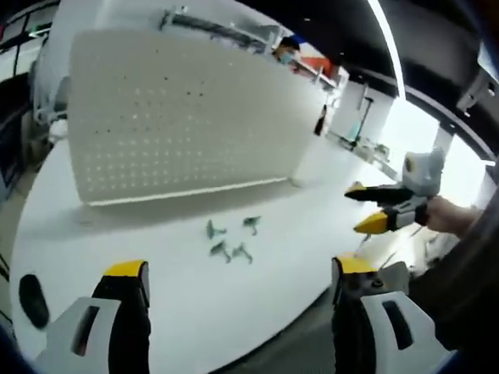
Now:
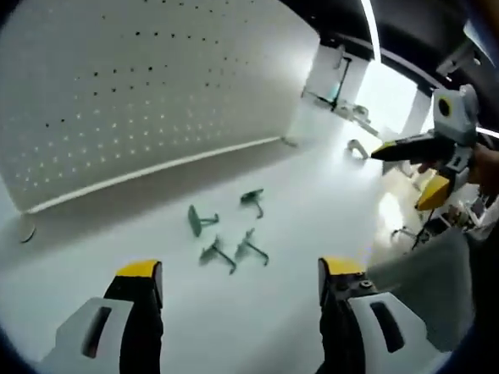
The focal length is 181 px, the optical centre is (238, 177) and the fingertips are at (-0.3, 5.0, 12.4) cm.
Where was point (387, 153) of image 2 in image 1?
[358, 194]
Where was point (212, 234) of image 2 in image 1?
[219, 241]
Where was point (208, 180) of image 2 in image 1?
[222, 206]
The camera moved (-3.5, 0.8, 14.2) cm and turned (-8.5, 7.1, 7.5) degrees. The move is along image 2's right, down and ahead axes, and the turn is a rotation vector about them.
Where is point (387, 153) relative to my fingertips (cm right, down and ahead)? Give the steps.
Match in image 1: (358, 194)
Lens distortion: too large to triangulate
Depth ≈ 18.8 cm
Right of the camera ≈ 21.1 cm
Down from the camera ≈ -3.4 cm
Offset = (right, down, depth) − fingertips = (21.1, -3.4, 18.8) − (-0.3, 5.0, 12.4) = (21.4, -8.4, 6.4) cm
Between the fingers? no
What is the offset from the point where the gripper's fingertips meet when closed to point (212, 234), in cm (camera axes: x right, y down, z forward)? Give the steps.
Match in image 1: (219, 241)
Lens distortion: too large to triangulate
Depth ≈ 22.8 cm
Right of the camera ≈ -3.5 cm
Down from the camera ≈ 7.5 cm
Offset = (right, down, depth) − fingertips = (-3.5, 7.5, 22.8) − (-0.3, 5.0, 12.4) = (-3.2, 2.5, 10.4) cm
Between the fingers? no
